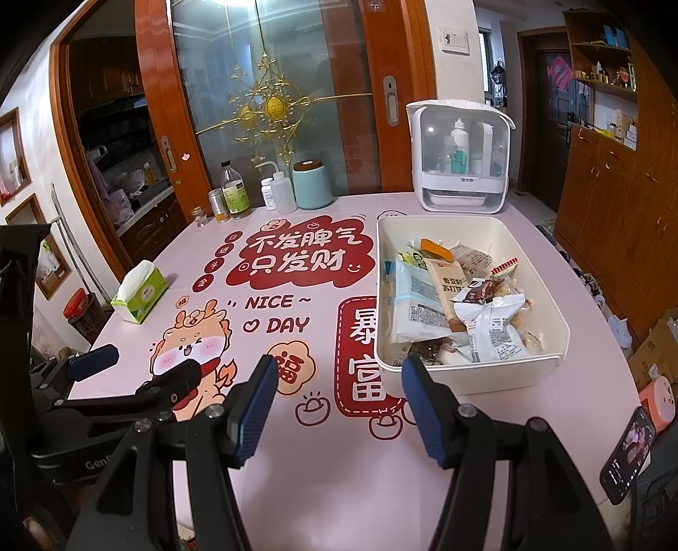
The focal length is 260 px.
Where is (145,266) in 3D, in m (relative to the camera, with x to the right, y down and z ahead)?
(-0.466, -0.061, 0.493)

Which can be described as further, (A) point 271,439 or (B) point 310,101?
(B) point 310,101

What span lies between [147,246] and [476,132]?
5.935 ft

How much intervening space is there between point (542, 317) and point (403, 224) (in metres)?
0.296

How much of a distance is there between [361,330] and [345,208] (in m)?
0.451

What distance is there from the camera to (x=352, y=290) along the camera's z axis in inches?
18.04

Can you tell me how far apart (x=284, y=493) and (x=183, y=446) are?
23.6cm

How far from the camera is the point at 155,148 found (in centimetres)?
166.9

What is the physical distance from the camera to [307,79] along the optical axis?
583 mm

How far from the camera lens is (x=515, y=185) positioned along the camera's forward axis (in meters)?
2.621

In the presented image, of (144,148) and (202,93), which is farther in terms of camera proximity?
(144,148)

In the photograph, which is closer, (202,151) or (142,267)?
(142,267)

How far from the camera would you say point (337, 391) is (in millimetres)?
320

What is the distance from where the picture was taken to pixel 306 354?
0.369 meters

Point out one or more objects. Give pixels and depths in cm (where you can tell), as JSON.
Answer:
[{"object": "phone", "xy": [627, 457]}, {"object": "tabletop", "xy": [339, 474], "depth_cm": 23.7}, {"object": "white bin", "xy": [474, 375], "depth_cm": 23.7}]

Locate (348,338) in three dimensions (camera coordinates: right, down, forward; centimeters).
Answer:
(1.2, 6.9, 38.2)

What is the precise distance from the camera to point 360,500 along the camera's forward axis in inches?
8.29

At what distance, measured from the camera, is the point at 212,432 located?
6.8 centimetres
